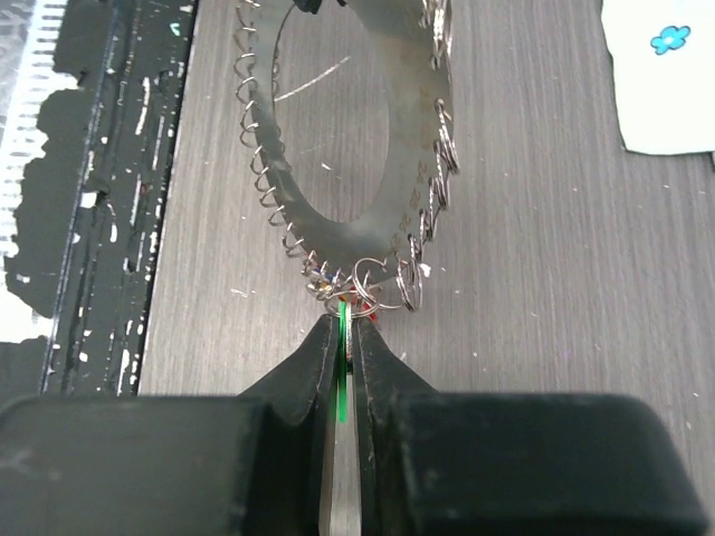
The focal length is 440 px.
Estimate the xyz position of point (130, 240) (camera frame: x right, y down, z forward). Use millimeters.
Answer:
(-160, -23, 315)

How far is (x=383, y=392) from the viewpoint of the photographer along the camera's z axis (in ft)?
0.269

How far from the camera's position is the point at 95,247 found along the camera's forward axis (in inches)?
12.33

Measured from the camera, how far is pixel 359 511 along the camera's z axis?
278 millimetres

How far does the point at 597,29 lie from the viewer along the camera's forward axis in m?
0.360

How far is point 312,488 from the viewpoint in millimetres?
68

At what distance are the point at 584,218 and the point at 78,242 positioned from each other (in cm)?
37.0

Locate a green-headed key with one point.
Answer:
(341,374)

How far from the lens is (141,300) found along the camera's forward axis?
1.002 feet

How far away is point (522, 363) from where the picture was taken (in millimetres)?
300

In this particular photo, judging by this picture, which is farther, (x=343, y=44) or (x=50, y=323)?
(x=343, y=44)

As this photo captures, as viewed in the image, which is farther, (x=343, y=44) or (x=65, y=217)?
(x=343, y=44)

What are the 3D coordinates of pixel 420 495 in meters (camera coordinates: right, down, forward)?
(0.005, 0.017, 0.033)

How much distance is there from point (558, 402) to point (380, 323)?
0.890ft

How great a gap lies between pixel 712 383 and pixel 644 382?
4.7 cm

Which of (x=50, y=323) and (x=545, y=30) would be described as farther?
(x=545, y=30)

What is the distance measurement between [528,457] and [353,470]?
10.92 inches

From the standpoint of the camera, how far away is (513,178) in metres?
0.330
